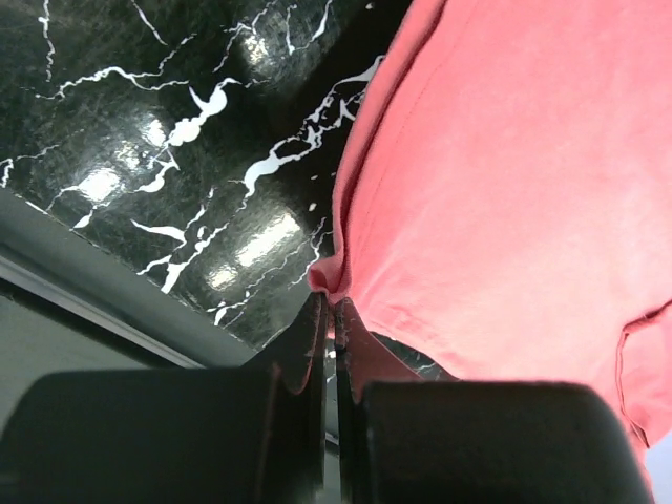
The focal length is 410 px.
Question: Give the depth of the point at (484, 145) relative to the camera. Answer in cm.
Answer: 20.7 cm

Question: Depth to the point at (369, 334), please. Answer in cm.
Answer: 10.6 cm

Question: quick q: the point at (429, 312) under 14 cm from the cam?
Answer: No

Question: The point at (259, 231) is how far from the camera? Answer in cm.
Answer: 19.5 cm

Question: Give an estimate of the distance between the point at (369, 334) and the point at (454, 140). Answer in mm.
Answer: 130 mm

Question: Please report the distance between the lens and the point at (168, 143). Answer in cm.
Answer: 15.9 cm

